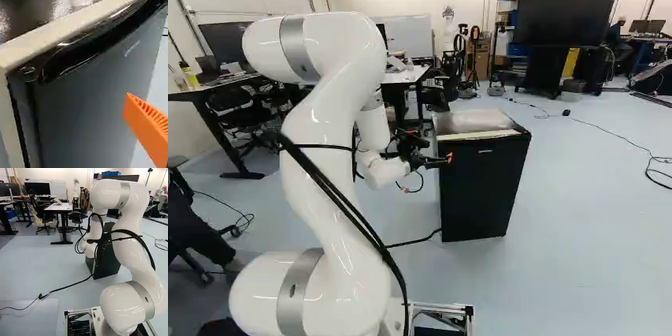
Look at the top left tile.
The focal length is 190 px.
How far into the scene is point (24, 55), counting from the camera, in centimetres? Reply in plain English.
Roughly 20.1 cm from the viewpoint.
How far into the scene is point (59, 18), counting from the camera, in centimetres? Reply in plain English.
Roughly 29.8 cm from the viewpoint.
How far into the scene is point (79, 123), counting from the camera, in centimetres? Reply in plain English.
Roughly 28.8 cm from the viewpoint.
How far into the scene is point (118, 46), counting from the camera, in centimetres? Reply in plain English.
Roughly 29.5 cm from the viewpoint.
